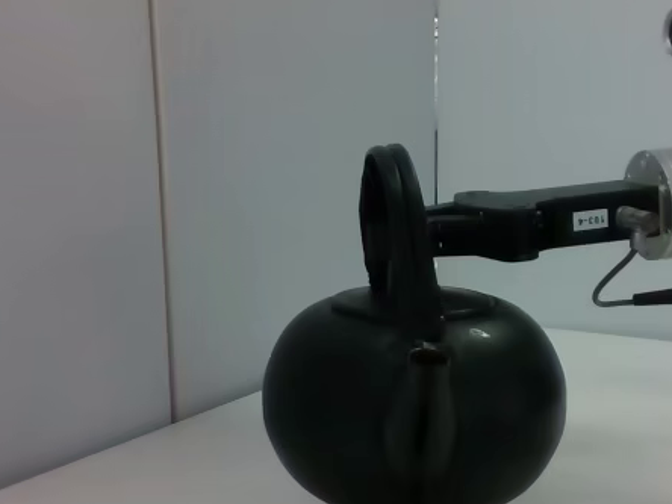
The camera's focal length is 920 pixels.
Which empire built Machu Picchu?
Machu Picchu was built by the Inca Empire.

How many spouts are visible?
One

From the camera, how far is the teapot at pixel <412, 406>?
~32.1 centimeters

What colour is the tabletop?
White

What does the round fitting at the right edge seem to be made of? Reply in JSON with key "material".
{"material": "metal"}

